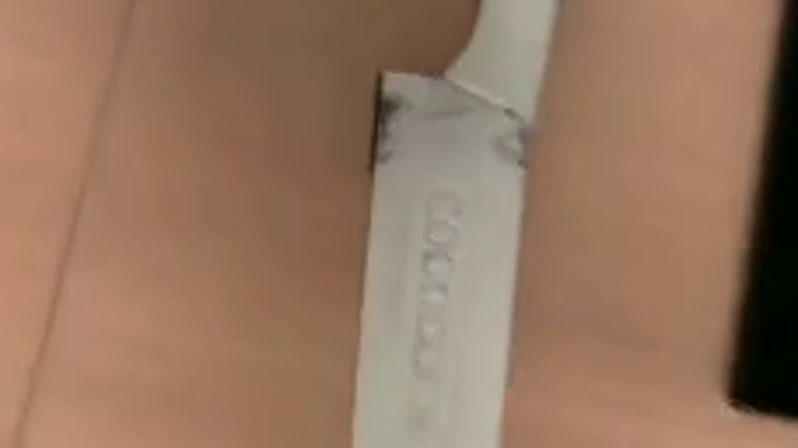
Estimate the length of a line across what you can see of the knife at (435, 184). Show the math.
Physical size ≈ 4.2 cm
Opposite edges: (376, 176), (524, 198)
Size in pixels = √((524 − 376)² + (198 − 176)²) = 150 px
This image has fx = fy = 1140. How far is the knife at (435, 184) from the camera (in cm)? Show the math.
Distance = focal length × physical size ÷ size in pixels = 1140 × 4.2 ÷ 150 = 31.9 cm
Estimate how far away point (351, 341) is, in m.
0.320
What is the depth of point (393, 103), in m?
0.321
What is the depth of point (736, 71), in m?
0.336
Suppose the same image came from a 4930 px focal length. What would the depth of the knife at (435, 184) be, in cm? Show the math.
Distance = focal length × physical size ÷ size in pixels = 4930 × 4.2 ÷ 150 = 138.0 cm
